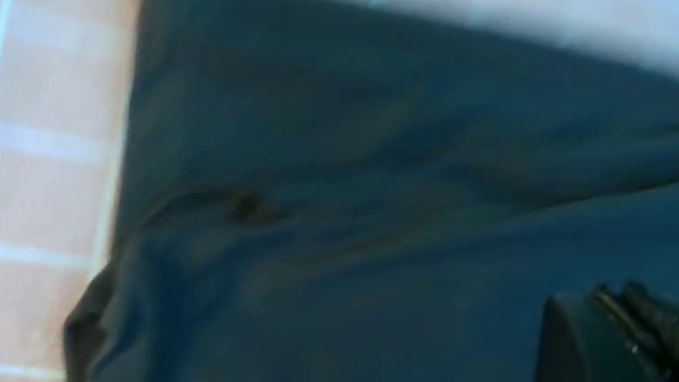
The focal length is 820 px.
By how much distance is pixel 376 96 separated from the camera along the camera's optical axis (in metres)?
0.30

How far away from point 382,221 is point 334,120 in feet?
0.13

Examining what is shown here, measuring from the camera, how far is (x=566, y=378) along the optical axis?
0.11 metres

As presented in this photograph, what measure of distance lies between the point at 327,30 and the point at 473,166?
7.6 cm

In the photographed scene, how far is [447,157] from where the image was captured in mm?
308

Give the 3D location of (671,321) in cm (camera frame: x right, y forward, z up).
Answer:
(4.2, 10.9, -1.7)

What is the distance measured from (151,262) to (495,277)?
13.1cm

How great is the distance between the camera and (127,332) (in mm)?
272

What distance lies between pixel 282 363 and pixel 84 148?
0.337 ft

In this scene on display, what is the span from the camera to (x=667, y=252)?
0.35 m

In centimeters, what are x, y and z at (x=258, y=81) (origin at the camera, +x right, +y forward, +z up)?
(-2.9, 28.6, 3.9)

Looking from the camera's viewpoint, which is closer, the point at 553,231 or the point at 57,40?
the point at 57,40

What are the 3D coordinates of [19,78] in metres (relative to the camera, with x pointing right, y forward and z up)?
(-0.106, 0.266, 0.037)

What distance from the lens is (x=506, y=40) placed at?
1.048 ft

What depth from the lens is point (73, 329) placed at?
27.5cm

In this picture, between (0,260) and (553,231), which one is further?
(553,231)

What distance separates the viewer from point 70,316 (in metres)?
0.28

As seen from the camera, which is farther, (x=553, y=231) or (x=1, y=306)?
(x=553, y=231)

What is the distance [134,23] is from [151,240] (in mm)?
75

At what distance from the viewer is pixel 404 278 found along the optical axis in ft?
1.00
